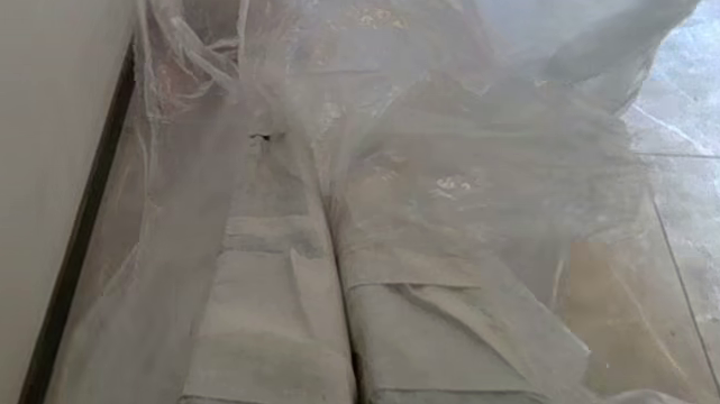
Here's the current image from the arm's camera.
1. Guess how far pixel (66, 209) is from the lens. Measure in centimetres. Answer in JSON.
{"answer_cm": 86.7}
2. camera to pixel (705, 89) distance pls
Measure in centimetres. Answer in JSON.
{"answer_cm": 121.8}
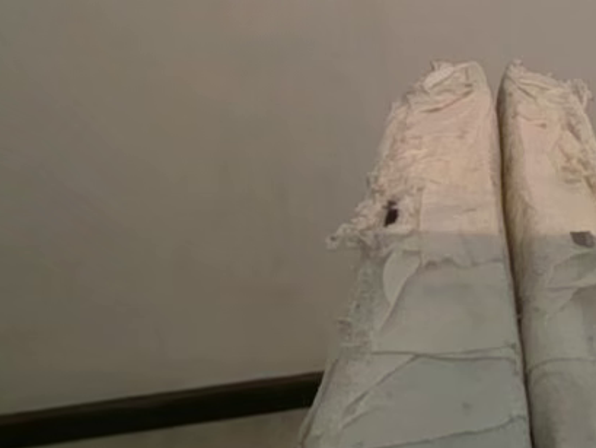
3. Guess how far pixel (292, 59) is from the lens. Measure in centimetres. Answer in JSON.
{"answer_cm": 57.6}
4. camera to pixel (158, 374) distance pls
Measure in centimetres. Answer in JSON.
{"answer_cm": 86.0}
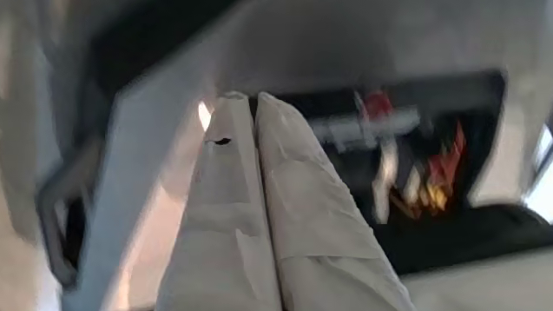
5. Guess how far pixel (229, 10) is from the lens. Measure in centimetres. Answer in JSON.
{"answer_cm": 39.7}
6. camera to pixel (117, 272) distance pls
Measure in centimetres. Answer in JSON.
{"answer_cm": 54.6}
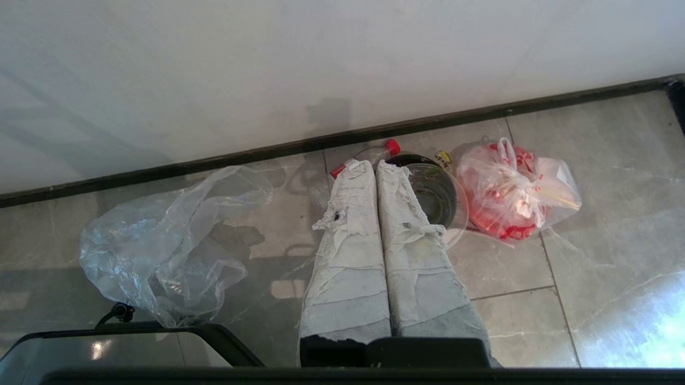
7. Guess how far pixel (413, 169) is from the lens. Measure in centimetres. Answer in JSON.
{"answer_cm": 66.2}
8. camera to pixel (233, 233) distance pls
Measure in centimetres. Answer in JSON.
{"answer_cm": 72.9}
